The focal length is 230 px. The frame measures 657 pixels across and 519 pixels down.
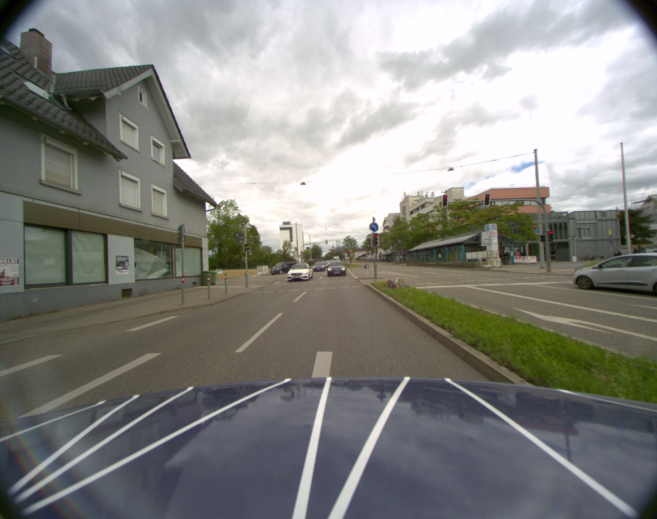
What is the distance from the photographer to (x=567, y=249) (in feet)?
134

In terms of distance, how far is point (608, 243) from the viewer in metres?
34.9

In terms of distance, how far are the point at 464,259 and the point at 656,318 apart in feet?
88.0

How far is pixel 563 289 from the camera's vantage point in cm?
1074

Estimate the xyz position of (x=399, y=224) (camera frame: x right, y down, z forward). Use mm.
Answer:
(20574, -11003, 67722)

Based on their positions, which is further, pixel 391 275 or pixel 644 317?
pixel 391 275

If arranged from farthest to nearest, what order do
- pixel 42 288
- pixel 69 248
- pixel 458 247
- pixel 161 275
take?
1. pixel 458 247
2. pixel 161 275
3. pixel 69 248
4. pixel 42 288

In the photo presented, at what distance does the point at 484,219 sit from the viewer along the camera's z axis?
4151 cm

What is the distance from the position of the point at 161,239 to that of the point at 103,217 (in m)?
3.25

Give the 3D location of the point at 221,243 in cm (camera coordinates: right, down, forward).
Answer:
(-2473, -422, 5255)

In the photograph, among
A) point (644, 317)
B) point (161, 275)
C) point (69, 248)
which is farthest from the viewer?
point (161, 275)

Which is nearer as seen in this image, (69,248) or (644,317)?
(644,317)

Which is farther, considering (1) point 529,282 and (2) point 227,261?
(2) point 227,261

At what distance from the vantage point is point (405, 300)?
7824 millimetres

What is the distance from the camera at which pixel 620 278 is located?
8545 mm

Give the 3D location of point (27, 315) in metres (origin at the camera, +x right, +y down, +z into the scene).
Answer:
(-9.44, 1.66, 7.20)

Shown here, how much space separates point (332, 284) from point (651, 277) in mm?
13301

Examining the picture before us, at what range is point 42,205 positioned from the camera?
7705mm

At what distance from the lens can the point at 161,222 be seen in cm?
1295

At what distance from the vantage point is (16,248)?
23.0 ft

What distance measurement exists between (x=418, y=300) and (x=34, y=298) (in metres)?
12.3

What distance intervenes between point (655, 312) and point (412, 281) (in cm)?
991

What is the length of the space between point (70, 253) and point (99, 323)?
381 centimetres
